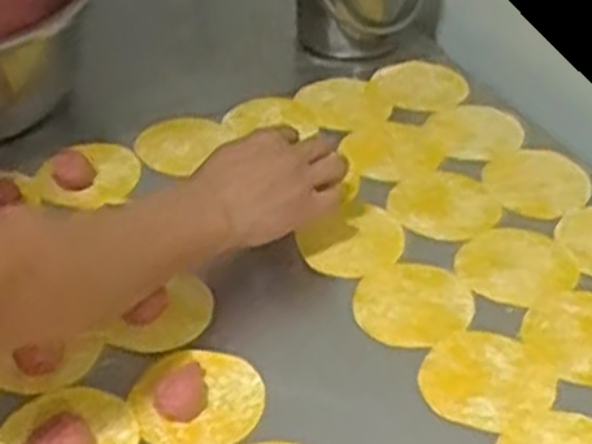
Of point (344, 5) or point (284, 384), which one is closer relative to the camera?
point (284, 384)

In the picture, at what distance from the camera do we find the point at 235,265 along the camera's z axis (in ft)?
2.418

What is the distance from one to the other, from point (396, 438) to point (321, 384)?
0.204ft

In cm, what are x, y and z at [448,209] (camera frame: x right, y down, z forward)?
(12.0, -1.0, 78.1)

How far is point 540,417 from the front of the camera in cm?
63.0

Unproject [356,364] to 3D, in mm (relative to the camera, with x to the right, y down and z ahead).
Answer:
(40, 95, 664)

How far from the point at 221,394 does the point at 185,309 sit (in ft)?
0.243

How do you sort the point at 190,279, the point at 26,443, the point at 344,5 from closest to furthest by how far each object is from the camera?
the point at 26,443
the point at 190,279
the point at 344,5

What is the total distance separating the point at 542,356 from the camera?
668 millimetres

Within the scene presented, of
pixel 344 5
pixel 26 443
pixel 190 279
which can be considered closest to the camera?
pixel 26 443

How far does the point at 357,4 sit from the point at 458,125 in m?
0.154

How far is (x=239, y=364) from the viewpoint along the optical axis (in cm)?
64.4

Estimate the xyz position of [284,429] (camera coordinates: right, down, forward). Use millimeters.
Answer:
(-7, 130, 621)

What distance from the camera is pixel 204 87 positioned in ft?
3.472

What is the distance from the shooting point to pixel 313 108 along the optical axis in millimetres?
874

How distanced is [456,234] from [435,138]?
0.392 feet

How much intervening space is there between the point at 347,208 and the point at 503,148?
0.162 metres

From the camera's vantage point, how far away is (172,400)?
0.611 m

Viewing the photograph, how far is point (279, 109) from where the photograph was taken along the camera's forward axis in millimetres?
871

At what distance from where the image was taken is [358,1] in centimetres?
91.1

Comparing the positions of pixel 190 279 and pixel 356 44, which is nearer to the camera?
pixel 190 279

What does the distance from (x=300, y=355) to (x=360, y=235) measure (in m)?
0.119

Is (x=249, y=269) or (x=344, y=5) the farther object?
(x=344, y=5)
